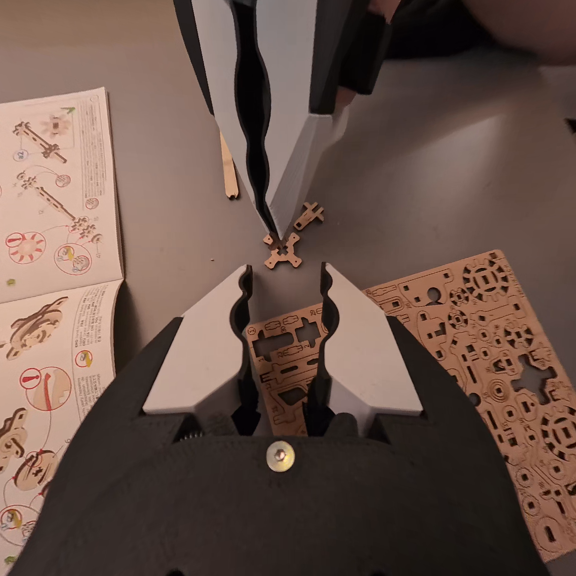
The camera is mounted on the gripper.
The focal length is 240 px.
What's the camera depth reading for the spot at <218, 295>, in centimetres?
10.7

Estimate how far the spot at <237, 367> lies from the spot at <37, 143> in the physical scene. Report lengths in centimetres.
23.0

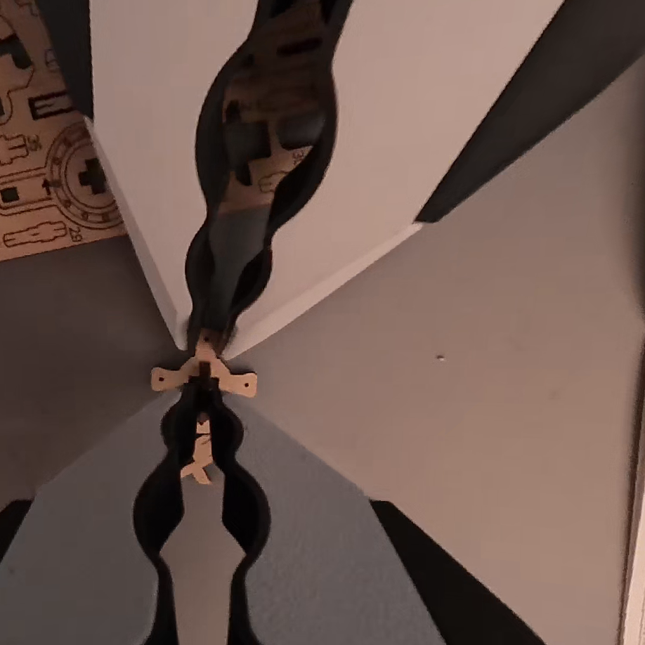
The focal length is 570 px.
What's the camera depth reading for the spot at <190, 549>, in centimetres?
15.9

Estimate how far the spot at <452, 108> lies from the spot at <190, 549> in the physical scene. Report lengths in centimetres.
13.0

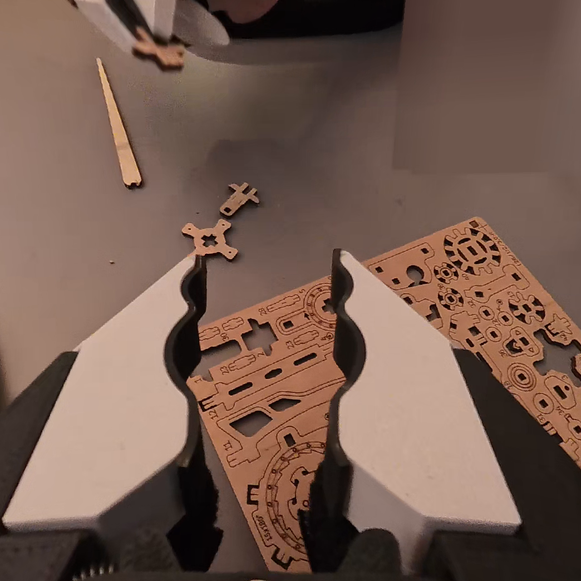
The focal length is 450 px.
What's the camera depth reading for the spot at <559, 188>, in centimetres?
27.5

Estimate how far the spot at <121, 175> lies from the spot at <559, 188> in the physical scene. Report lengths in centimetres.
25.2

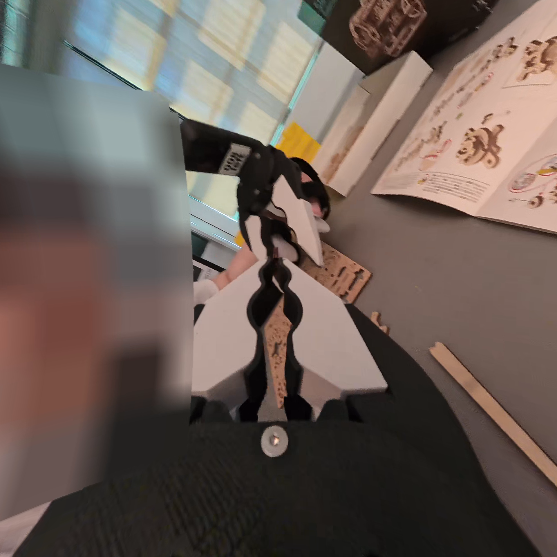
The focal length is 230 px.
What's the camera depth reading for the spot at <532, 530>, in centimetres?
8.3

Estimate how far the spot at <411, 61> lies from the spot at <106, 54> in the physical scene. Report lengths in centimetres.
319.1

